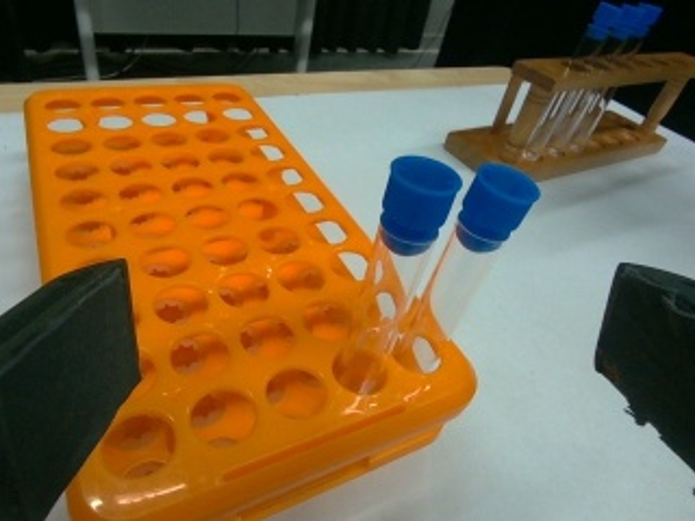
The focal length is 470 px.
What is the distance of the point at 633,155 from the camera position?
456 millimetres

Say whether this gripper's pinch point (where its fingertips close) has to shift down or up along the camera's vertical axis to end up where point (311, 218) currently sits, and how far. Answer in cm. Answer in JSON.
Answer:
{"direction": "up", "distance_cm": 2.6}

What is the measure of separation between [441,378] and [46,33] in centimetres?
219.0

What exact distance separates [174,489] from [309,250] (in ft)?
0.334

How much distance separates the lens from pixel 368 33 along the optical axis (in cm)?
244.2

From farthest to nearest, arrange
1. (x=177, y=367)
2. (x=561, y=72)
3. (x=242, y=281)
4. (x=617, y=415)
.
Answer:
(x=561, y=72)
(x=617, y=415)
(x=242, y=281)
(x=177, y=367)

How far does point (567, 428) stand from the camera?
21.1 cm

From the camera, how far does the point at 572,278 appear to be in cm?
29.7

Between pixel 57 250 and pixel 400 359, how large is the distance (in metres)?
0.127

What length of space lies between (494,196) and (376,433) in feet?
0.249

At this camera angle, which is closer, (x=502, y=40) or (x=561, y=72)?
(x=561, y=72)

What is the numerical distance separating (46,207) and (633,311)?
196 mm

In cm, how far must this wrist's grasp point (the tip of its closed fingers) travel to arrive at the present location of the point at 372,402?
4.7

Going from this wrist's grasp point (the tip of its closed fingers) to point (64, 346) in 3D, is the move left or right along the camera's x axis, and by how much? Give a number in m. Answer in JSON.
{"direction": "left", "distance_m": 0.043}

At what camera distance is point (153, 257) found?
0.173m

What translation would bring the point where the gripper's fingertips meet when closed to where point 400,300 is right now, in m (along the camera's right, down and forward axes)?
(0.011, 0.003, 0.015)

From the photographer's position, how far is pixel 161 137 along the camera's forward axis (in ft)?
0.782

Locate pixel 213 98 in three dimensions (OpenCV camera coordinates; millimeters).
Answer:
(-81, -97, 280)

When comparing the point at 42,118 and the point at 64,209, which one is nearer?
the point at 64,209

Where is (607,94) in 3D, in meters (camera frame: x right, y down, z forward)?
(0.210, -0.135, 0.394)

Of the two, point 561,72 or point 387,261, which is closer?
point 387,261

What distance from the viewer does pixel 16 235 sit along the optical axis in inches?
9.02

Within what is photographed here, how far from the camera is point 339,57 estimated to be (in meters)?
2.401

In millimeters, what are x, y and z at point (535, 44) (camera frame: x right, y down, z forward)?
(506, -586, 1302)

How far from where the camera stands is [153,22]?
152.2 cm

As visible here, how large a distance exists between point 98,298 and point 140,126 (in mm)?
195

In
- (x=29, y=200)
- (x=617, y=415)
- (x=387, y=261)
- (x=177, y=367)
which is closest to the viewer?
(x=387, y=261)
